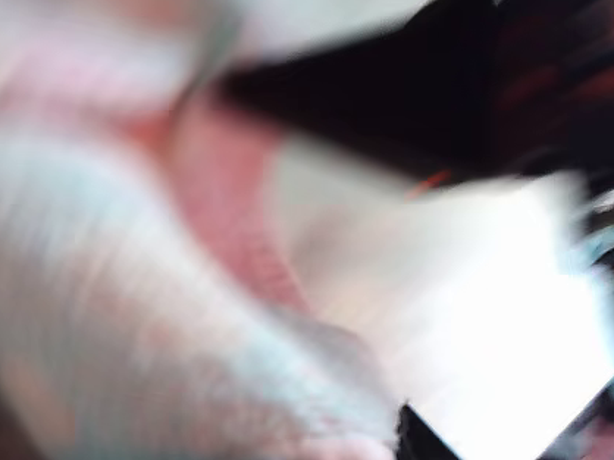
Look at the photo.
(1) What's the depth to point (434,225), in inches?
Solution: About 13.3 in.
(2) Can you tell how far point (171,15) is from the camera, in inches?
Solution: About 9.0 in.
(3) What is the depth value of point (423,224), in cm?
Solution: About 32.9 cm.
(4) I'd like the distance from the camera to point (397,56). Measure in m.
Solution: About 0.181 m.
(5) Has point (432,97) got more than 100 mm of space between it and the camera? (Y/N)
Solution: Y.
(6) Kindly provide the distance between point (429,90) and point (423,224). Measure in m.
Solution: About 0.156 m.
